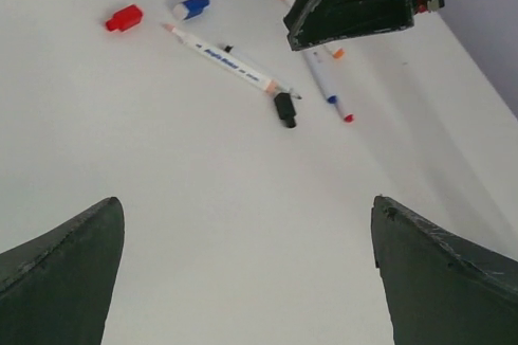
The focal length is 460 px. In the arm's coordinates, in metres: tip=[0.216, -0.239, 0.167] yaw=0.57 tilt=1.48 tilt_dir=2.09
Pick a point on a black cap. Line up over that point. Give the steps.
Black cap: pixel (284, 108)
Spot straight below the gripper: (121, 319)
Offset right in the image: about 0.115 m
Offset up in the image: about 0.197 m
Image right, in the arm's axes = (cos(yaw), sin(yaw)) = (cos(0.57), sin(0.57)) = (0.842, 0.540)
Image up, in the arm's axes = (-sin(yaw), cos(yaw)) = (-0.540, 0.842)
Move = offset right * image right + offset up * image up = 0.115 * (0.842, 0.540) + 0.197 * (-0.540, 0.842) = (-0.010, 0.228) m
Target = tip + move = (0.216, -0.239) + (-0.010, 0.228) = (0.206, -0.011) m
Distance to move = sqrt((-0.010)^2 + 0.228^2) = 0.228 m
Lined up to begin with (within 0.02 m)? 0.228 >= 0.02, so no
